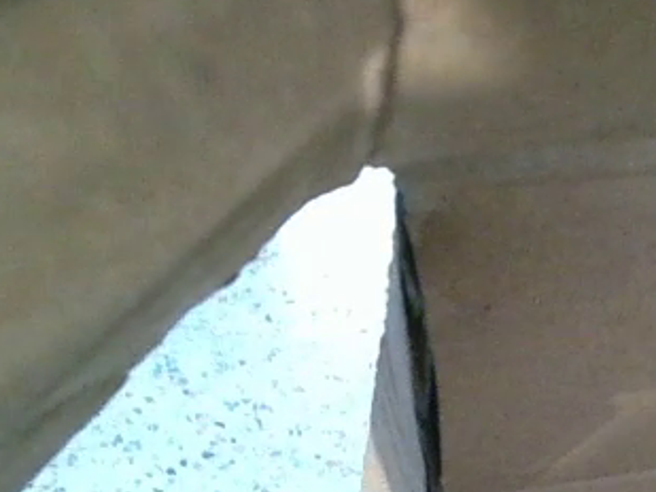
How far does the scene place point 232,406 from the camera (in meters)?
0.287

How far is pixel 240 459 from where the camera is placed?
10.73 inches

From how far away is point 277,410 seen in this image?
0.284 metres

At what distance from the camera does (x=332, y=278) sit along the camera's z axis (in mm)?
322
